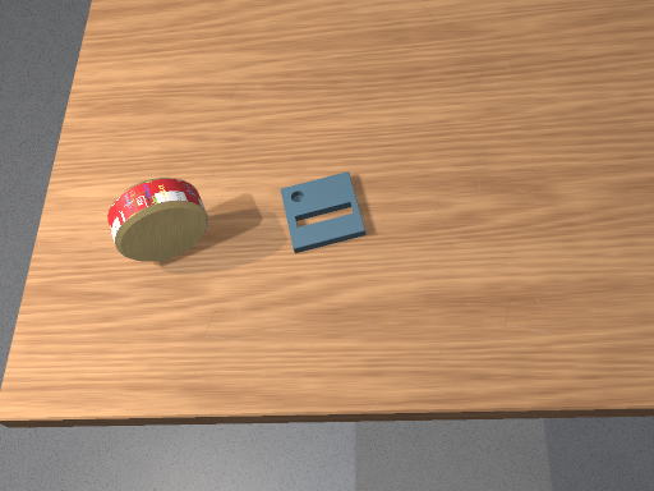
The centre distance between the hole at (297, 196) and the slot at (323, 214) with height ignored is 1.3 inches.
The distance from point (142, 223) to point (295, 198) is 5.9 inches.
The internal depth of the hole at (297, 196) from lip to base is 0.3 inches.
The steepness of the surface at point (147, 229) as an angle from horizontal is 90 deg.
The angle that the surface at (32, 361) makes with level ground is 0 deg.
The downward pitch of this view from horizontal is 61 deg.
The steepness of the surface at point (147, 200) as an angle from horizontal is 6 deg.
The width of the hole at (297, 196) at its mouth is 0.5 inches.
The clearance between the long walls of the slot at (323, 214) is 0.5 inches.
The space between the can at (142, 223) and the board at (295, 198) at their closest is 2.8 inches.
